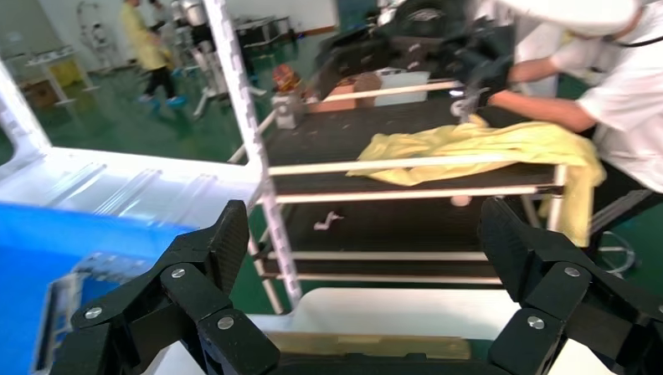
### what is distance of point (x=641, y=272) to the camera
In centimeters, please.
About 167.0 centimeters

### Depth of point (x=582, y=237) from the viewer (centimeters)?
About 110.3 centimeters

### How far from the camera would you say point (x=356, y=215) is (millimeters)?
About 1602 millimeters

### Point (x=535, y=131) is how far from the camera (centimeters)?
About 110.7 centimeters

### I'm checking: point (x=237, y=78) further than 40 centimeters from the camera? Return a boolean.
True

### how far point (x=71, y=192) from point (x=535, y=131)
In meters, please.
About 1.195 meters

